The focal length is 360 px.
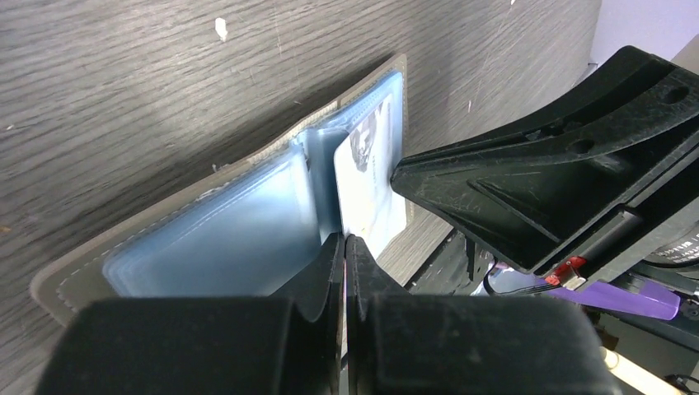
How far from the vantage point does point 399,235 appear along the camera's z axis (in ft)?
0.738

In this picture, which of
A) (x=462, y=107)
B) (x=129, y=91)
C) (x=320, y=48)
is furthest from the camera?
(x=462, y=107)

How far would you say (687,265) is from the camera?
0.541 ft

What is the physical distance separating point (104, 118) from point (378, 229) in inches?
4.85

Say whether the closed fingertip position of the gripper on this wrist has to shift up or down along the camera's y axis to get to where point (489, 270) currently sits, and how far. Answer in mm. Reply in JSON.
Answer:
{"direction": "down", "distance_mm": 58}

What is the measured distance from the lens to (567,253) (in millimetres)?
162

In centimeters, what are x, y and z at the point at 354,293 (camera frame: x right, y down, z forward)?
(0.1, 2.3, 8.5)

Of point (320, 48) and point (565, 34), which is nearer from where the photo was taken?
point (320, 48)

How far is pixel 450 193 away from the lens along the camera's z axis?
0.168m

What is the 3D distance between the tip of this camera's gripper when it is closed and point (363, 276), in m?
0.054

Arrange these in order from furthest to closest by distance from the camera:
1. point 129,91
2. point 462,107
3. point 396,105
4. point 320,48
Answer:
point 462,107 → point 396,105 → point 320,48 → point 129,91

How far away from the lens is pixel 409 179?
169 millimetres

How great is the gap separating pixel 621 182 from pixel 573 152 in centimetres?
2.4

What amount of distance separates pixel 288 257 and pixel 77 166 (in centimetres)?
6.9

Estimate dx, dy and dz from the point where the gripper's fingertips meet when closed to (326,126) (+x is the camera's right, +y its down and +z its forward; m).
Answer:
(-0.005, -0.045, -0.018)

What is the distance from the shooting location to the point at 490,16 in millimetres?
230

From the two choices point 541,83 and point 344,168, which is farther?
point 541,83

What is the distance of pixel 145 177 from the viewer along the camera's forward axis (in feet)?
0.332

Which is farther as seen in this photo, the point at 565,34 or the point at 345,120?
the point at 565,34

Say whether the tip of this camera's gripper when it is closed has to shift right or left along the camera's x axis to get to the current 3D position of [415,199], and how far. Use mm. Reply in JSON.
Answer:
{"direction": "right", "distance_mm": 35}

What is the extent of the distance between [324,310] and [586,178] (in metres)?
0.139

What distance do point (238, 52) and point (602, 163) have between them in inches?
5.66

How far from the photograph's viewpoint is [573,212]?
0.520 ft

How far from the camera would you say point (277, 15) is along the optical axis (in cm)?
11.7

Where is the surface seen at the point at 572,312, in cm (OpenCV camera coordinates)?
(2.1, 1.1, 3.4)

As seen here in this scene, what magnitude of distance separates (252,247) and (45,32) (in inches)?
2.95

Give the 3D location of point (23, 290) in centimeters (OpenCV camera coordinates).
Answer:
(-8.1, 2.3, 8.8)
